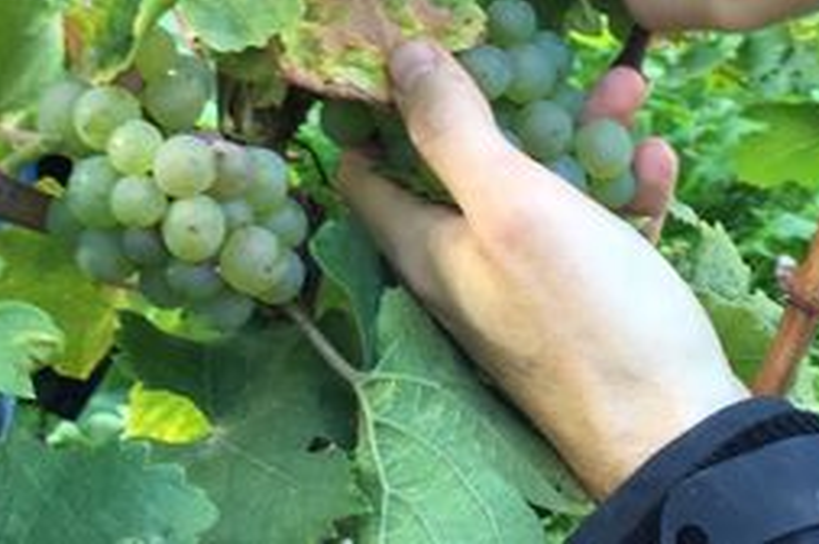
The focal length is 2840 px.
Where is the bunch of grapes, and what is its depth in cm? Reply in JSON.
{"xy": [519, 108], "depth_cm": 94.2}
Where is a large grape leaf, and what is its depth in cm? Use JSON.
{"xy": [33, 493], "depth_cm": 83.1}
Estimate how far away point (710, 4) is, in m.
0.977
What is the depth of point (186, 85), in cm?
88.3
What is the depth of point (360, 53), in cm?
90.8
